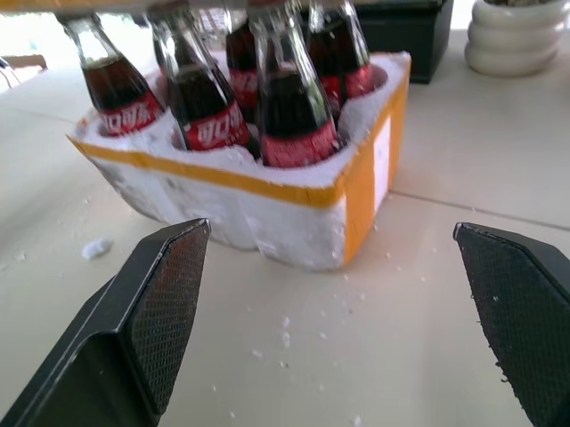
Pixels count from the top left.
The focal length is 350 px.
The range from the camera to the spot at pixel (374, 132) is 22.8 cm.
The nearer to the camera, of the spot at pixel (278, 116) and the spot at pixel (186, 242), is the spot at pixel (186, 242).
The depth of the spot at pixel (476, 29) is 42.3 cm.
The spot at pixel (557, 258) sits 7.0 cm from the camera.
